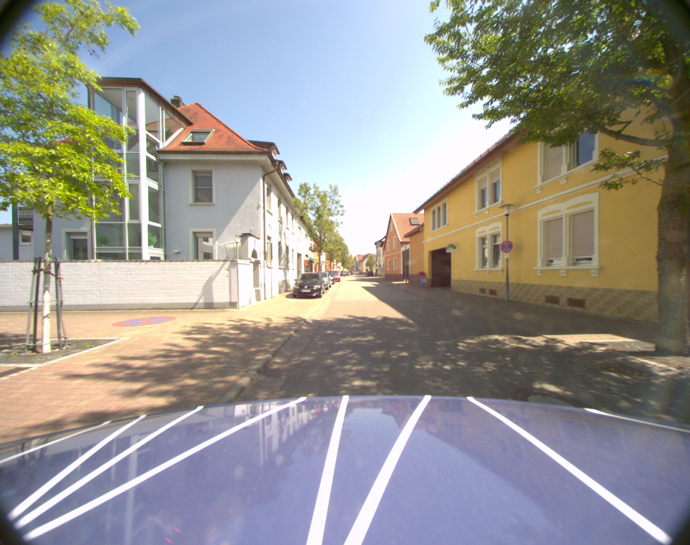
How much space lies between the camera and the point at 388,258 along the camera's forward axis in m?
39.3

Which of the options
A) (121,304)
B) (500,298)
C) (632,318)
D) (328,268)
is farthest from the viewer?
(328,268)

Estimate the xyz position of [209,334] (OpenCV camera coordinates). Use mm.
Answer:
(-3606, 1553, 6384)

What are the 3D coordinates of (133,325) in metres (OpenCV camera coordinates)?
(-6.47, 1.53, 7.37)

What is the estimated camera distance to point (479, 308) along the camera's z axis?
32.3 feet

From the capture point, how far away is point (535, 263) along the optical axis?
33.1 ft

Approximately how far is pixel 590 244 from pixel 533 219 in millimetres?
2478

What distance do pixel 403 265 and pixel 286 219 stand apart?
18056 mm

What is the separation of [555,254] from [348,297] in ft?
31.3

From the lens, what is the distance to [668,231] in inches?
165

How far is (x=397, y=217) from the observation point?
35.8 meters

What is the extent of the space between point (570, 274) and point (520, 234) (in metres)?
2.94

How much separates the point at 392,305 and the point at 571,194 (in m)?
7.55

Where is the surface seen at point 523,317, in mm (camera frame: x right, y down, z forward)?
(5754, 1385, 7865)

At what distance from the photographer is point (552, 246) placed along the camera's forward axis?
9441 mm

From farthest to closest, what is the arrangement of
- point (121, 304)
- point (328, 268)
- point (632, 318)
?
point (328, 268)
point (121, 304)
point (632, 318)

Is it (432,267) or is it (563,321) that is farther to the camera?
(432,267)

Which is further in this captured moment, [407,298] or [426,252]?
[426,252]

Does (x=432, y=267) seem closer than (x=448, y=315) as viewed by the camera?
No

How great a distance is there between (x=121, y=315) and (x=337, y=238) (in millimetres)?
22980

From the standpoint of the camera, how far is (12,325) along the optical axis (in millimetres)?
7092

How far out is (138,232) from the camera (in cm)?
1081

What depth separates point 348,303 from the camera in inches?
463
